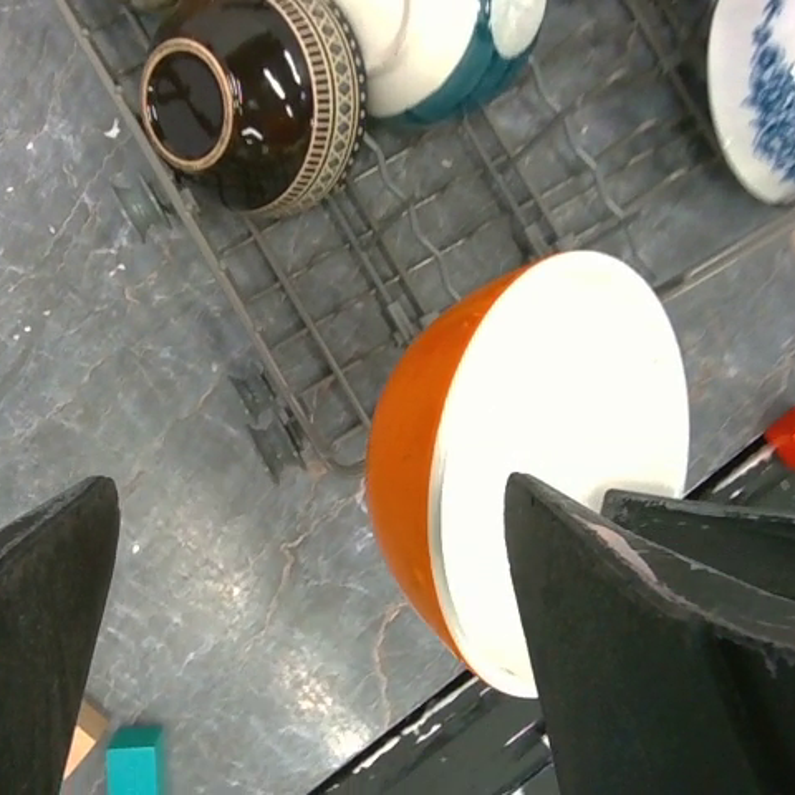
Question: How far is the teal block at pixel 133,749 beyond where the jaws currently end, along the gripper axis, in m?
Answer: Only counting the approach direction, the teal block at pixel 133,749 is forward of the fingertip plane by 0.011 meters.

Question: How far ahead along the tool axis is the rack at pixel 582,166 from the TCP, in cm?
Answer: Along the gripper's pointing direction, the rack at pixel 582,166 lies ahead of the fingertips by 26.8 centimeters.

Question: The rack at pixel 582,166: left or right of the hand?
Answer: Aligning the TCP with the rack at pixel 582,166 requires a shift to the right.

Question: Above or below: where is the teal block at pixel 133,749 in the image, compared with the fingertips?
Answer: In the image, the teal block at pixel 133,749 is below the fingertips.

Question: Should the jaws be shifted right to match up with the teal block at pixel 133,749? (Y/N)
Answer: N.

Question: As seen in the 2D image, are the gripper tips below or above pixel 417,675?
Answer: The gripper tips appear above pixel 417,675 in the 2D image.

